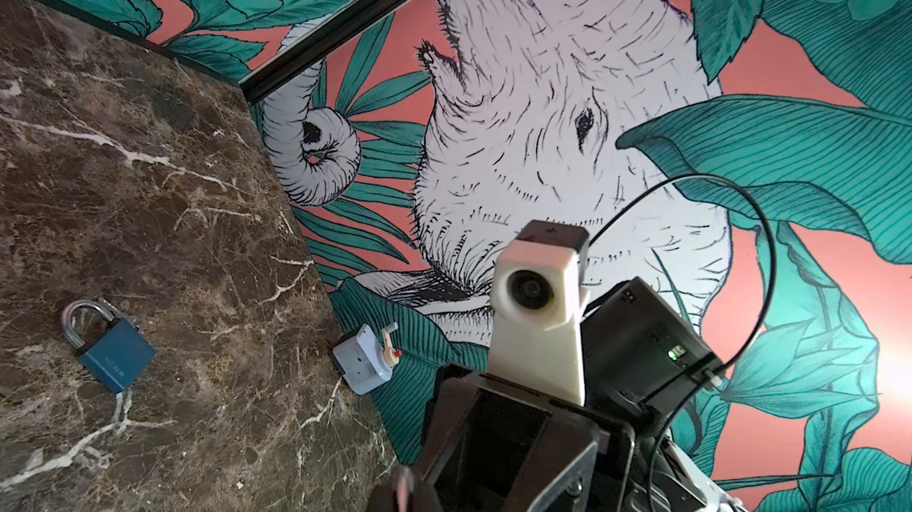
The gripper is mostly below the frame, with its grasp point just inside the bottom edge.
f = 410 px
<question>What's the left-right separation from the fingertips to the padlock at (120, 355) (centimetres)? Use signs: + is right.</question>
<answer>-22</answer>
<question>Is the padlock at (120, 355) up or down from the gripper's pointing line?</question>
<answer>down</answer>
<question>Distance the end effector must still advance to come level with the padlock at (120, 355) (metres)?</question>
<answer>0.20</answer>
